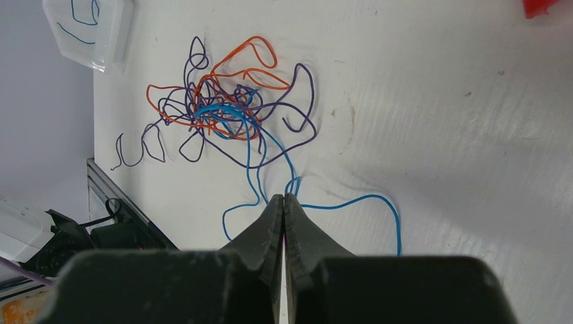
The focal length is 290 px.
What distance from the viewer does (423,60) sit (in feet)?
0.554

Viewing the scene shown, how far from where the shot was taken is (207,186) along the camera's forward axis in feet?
1.116

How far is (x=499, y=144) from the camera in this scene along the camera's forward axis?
147 mm

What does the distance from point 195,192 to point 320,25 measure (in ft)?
0.793

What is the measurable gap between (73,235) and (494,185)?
0.523m

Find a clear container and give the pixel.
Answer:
(88,34)

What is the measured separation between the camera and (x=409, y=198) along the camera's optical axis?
0.181 metres

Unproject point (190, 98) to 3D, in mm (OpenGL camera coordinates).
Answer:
(-112, 77, -338)

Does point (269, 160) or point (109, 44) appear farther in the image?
point (109, 44)

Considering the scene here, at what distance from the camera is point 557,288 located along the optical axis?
0.138m

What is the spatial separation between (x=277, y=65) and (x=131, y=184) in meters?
0.392

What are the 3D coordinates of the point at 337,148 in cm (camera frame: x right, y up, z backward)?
(3.7, 1.2, -21.4)

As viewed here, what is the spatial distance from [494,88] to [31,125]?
78.9 centimetres

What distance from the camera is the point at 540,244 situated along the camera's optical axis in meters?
0.140

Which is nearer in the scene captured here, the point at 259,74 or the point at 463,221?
the point at 463,221

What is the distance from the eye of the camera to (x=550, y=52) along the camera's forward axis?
0.132 metres

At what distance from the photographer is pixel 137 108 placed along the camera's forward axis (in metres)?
0.456
